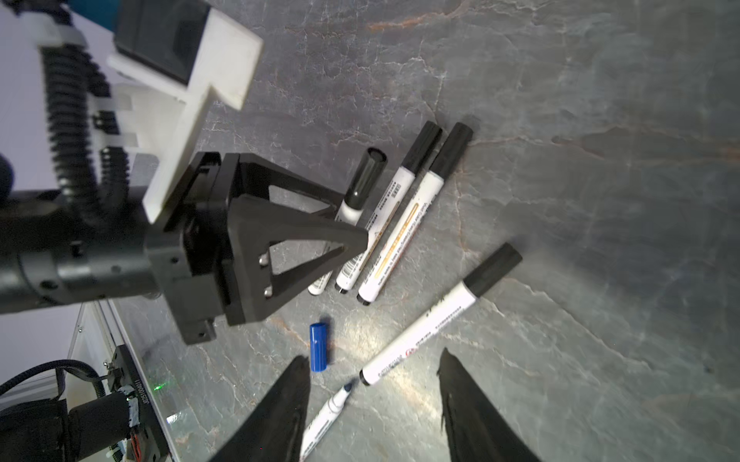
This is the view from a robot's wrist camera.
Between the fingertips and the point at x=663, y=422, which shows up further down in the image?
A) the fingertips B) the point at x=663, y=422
B
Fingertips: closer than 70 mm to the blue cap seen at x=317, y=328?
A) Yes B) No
B
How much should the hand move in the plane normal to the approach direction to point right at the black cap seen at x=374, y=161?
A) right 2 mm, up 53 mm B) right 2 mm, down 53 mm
A
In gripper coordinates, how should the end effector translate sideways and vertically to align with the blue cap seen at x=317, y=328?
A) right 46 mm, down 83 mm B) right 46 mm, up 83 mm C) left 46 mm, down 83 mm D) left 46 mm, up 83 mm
C
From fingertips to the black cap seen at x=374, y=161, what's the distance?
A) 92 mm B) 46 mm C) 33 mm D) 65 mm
A
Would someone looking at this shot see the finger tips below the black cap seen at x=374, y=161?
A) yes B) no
A
